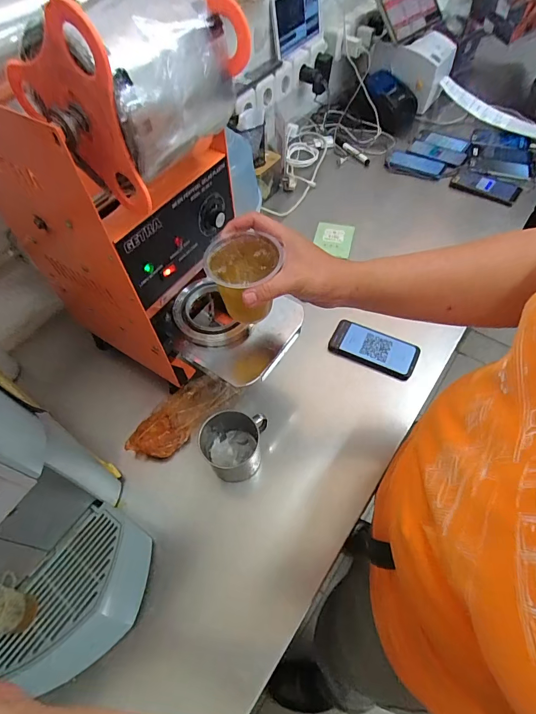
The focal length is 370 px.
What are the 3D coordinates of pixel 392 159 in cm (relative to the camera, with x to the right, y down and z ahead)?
(35.3, -56.3, 108.1)

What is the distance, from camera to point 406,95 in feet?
3.84

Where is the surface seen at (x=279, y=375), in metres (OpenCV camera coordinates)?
(0.024, 0.040, 0.783)

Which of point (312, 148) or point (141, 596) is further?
point (312, 148)

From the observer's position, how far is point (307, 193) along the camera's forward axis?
103.5 centimetres

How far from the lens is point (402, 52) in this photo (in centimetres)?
113.4

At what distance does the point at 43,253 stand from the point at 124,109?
332 mm

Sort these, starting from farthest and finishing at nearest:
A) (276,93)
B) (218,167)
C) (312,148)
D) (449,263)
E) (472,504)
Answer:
(312,148) → (276,93) → (218,167) → (449,263) → (472,504)

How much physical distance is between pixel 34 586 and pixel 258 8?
3.945 ft

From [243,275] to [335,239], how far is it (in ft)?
1.80

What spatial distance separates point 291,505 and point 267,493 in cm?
6.6

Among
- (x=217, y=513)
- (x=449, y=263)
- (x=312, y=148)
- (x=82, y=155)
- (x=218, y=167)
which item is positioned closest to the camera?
(x=82, y=155)

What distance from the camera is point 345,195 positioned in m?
1.05

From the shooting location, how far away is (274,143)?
112.1 cm

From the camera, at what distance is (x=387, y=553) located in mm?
437

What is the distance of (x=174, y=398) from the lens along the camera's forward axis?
67.6 centimetres

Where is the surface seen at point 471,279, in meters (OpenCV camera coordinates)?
(0.229, -0.087, 0.425)

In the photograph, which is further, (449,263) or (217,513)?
(217,513)

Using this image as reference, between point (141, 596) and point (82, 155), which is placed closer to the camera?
point (82, 155)

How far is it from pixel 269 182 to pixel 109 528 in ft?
2.92

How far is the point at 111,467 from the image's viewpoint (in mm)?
616

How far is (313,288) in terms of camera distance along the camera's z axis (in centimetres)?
42.9

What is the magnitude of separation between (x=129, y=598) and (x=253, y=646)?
393 mm
